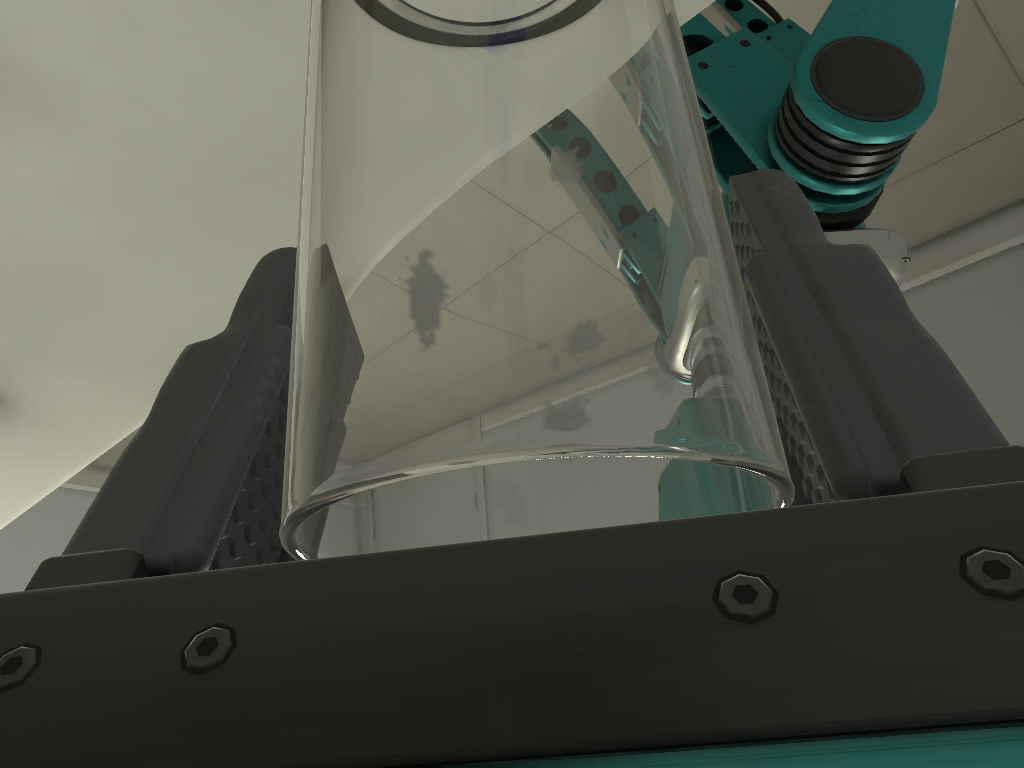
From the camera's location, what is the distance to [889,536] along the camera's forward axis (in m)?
0.062

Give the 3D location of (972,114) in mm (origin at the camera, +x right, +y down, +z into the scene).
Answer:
(923, -540, 1607)

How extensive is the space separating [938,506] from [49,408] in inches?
19.01

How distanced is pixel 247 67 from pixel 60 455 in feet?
1.217

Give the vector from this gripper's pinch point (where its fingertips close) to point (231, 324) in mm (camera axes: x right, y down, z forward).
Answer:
(-48, 11, -22)

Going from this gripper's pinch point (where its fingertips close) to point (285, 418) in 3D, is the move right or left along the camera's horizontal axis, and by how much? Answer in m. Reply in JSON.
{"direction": "left", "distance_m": 0.038}

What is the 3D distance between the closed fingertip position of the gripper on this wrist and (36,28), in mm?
172

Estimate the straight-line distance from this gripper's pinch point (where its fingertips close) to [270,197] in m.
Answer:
0.178

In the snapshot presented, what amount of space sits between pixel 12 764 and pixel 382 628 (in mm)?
29

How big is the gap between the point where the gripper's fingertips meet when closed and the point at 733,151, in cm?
49.1

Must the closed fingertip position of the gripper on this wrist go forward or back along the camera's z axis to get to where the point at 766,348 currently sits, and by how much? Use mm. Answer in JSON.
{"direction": "back", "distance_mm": 28}

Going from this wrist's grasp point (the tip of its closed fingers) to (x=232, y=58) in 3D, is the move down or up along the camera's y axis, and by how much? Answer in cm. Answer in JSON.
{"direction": "up", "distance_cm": 7.6}

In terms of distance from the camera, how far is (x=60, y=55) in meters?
0.232

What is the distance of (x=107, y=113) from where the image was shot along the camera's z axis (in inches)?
9.98

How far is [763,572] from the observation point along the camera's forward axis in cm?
6.2

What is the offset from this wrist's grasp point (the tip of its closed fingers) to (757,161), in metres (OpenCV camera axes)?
(0.160, -0.127, 0.380)

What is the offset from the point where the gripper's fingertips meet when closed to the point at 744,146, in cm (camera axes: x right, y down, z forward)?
(15.3, -13.9, 38.6)

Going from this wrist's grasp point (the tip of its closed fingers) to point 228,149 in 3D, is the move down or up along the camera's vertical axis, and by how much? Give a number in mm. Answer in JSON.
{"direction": "up", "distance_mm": 59}

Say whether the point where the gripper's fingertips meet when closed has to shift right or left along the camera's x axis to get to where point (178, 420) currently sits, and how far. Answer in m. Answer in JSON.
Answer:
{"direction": "left", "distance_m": 0.048}

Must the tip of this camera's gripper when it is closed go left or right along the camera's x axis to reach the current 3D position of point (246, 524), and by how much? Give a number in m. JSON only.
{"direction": "left", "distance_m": 0.039}
